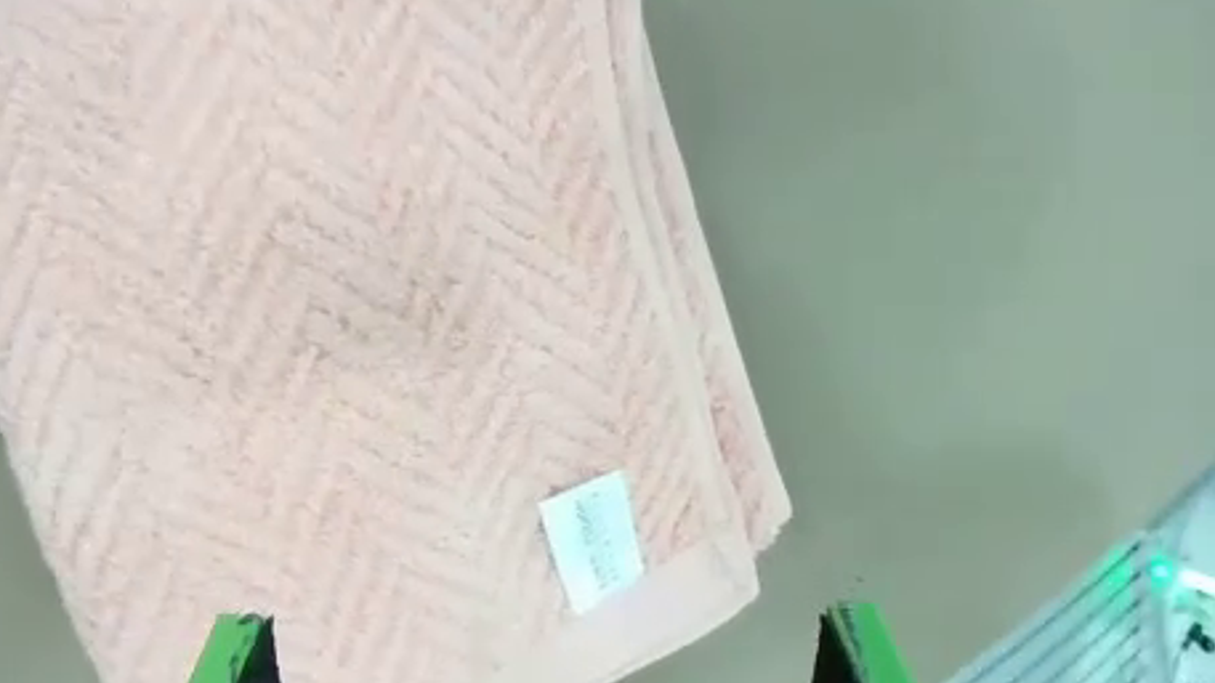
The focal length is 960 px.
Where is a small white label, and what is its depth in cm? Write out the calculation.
Position in the image: (591, 538)
Edge pixels: (550, 560), (636, 530)
Size in the image = sqrt((636 - 550)^2 + (560 - 530)^2) = 91 px
Physical size: about 2.7 cm
Depth = focal length * physical size / size in the image = 960 * 2.7 / 91 = 28.5 cm
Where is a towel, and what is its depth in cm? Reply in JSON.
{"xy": [333, 269], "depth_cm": 23.5}
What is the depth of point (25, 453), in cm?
20.8
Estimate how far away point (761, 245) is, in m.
0.36
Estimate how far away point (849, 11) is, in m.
0.38
